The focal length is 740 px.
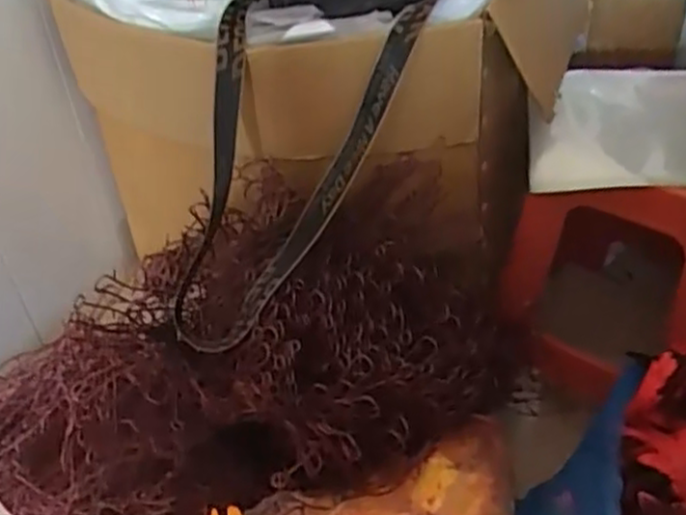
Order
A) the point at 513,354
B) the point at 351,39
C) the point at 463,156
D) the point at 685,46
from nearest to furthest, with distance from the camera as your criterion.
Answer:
the point at 351,39 < the point at 463,156 < the point at 513,354 < the point at 685,46

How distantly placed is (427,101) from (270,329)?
1.165 ft

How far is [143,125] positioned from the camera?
1212 mm

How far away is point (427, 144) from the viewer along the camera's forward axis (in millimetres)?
1012

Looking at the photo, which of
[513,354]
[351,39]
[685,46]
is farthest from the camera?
[685,46]

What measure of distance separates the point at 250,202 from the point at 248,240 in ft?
0.281

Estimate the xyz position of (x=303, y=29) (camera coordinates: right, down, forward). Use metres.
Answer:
(-0.048, -0.274, 0.877)

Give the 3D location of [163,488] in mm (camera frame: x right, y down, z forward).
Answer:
(-227, 291, 935)

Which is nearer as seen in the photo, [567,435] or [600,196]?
[600,196]

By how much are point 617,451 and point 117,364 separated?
608mm

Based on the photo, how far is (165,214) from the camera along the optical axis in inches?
53.91

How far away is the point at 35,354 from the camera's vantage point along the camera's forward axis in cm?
117.0

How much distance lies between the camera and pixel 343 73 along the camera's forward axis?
94.5cm

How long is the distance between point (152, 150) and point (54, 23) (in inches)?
10.11

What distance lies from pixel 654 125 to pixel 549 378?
403 mm

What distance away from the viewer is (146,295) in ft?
3.412

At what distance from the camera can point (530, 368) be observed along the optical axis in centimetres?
117.2

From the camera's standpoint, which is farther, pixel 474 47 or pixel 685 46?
pixel 685 46

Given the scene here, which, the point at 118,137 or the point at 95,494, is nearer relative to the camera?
the point at 95,494

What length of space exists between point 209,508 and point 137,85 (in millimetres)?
636

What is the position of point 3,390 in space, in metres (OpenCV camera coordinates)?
(-0.531, 0.208, 1.131)

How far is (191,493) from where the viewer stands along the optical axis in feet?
3.056

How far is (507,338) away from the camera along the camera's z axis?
3.815ft
